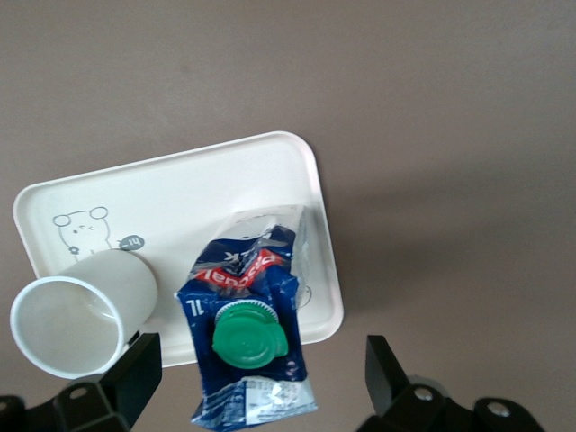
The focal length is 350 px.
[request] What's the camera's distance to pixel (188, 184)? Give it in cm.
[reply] 35
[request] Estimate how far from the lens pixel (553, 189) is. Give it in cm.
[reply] 34
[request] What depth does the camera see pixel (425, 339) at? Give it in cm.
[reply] 38
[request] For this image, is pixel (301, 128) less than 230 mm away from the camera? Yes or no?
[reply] no
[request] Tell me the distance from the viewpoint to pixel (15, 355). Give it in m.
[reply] 0.39
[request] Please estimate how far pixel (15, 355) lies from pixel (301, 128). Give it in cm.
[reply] 41
